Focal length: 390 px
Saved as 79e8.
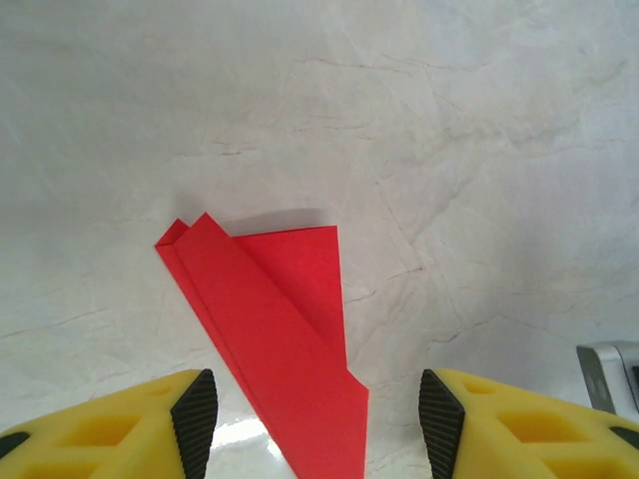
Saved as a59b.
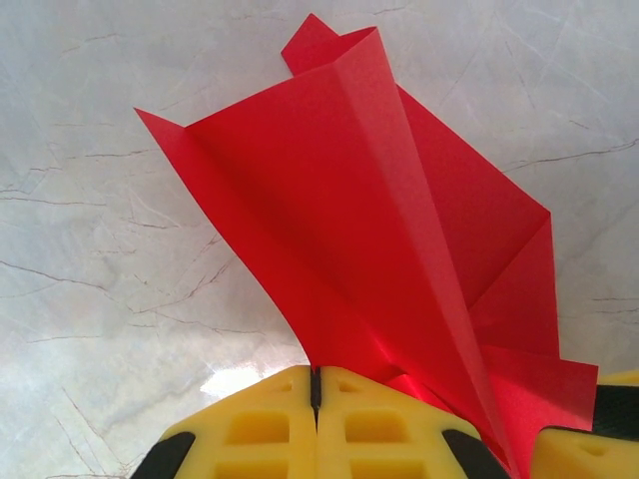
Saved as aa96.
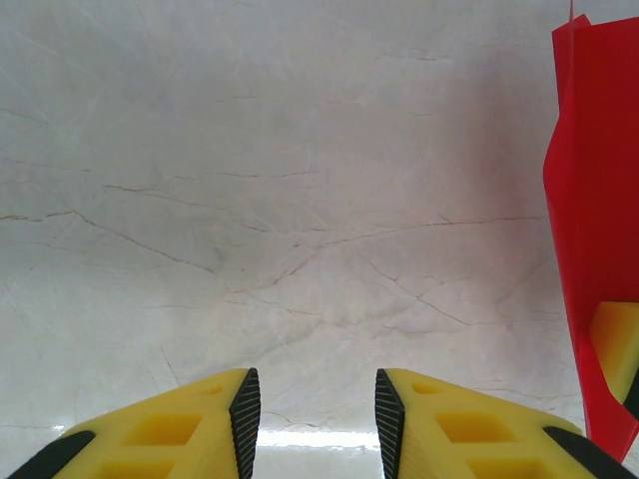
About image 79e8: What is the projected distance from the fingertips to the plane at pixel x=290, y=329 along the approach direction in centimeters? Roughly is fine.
7 cm.
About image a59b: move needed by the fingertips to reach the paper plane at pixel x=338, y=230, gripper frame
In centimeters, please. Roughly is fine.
Right by 1 cm / up by 3 cm / forward by 3 cm.
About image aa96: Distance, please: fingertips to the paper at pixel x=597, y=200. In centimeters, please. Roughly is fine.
14 cm.
